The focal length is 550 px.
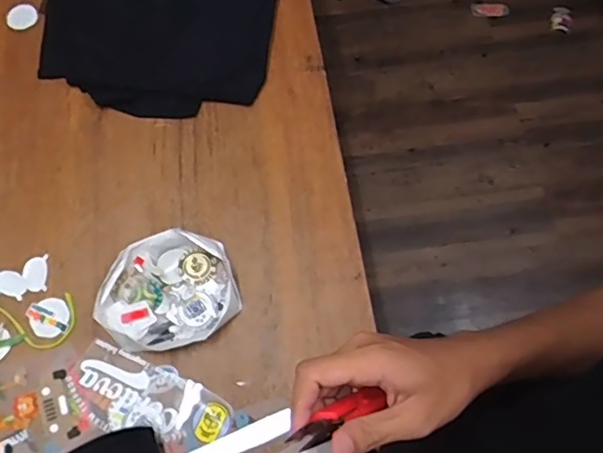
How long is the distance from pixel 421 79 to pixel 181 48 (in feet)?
3.743

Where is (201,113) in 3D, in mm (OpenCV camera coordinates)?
(-171, -192, 938)

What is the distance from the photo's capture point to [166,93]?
36.98 inches

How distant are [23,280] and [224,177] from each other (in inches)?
13.63

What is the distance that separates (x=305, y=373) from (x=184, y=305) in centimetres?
51.0

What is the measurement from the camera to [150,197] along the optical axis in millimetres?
882

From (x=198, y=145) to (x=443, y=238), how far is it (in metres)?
1.020

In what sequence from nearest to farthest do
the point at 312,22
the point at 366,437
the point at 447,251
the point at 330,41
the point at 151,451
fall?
1. the point at 366,437
2. the point at 151,451
3. the point at 312,22
4. the point at 447,251
5. the point at 330,41

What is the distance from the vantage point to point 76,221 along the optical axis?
87.7 cm

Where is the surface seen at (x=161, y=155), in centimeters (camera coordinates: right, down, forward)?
(-23.1, -11.8, 91.0)

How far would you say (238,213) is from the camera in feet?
2.883

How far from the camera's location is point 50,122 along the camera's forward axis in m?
0.939

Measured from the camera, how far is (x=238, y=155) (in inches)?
36.07

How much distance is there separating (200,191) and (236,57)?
0.236 metres

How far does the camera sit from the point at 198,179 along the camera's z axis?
89.9cm

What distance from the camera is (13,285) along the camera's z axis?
840mm

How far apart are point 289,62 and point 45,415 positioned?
67.6 centimetres

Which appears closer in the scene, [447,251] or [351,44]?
[447,251]

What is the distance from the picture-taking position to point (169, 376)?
2.596 ft

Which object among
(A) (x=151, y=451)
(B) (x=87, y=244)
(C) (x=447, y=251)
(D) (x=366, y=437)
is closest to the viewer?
(D) (x=366, y=437)

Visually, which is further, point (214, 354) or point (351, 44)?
point (351, 44)

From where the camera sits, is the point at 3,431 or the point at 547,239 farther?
the point at 547,239

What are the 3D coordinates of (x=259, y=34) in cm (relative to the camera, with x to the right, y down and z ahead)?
(-7.4, -33.6, 96.4)
